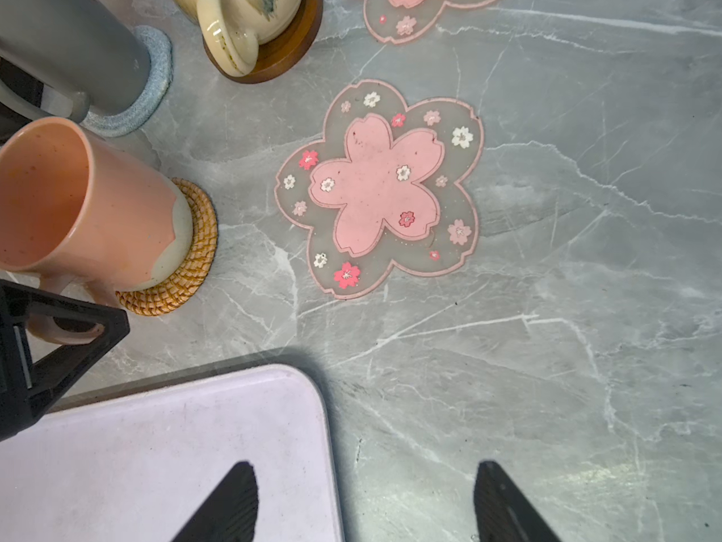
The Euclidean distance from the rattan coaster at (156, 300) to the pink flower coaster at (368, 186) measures 18.5 cm.
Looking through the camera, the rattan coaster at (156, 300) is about 30.0 cm away.
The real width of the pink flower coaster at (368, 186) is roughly 14.4 cm.
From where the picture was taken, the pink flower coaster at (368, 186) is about 27.5 cm away.
